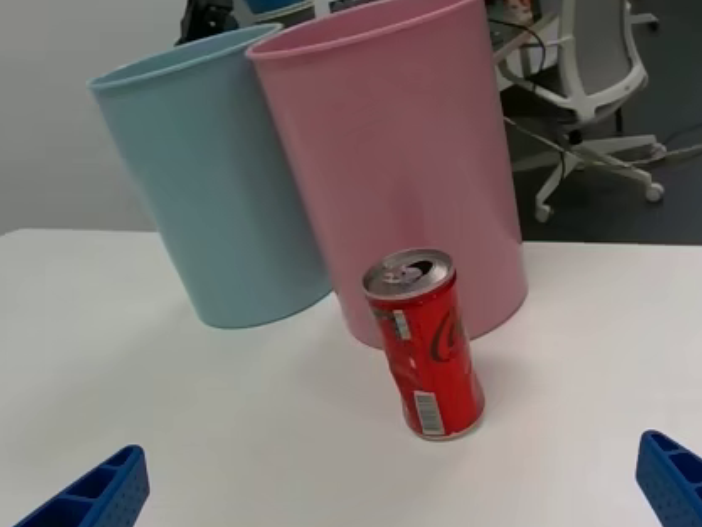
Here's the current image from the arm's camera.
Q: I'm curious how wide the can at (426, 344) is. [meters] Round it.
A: Close to 0.05 m.
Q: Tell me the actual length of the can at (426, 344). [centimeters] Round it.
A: I'd say 11 cm.
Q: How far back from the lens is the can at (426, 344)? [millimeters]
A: 356 mm or so.
